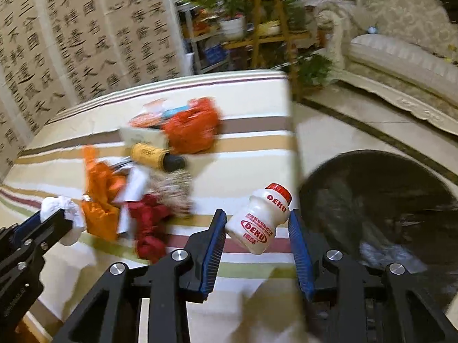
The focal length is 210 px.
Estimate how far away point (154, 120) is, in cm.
24.3
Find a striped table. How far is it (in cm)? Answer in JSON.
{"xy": [251, 112], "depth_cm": 27.7}
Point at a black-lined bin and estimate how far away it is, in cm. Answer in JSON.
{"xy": [395, 216], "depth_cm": 31.6}
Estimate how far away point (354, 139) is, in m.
1.14
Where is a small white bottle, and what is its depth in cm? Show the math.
Pixel: (259, 221)
Edges: (247, 204), (277, 227)
Size in pixels = √((277 - 247)² + (227 - 204)²) = 38 px
Real size ≈ 2.0 cm
Distance from the camera = focal length × real size / size in pixels = 210 × 2.0 / 38 = 11.1 cm
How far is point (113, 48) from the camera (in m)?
0.71
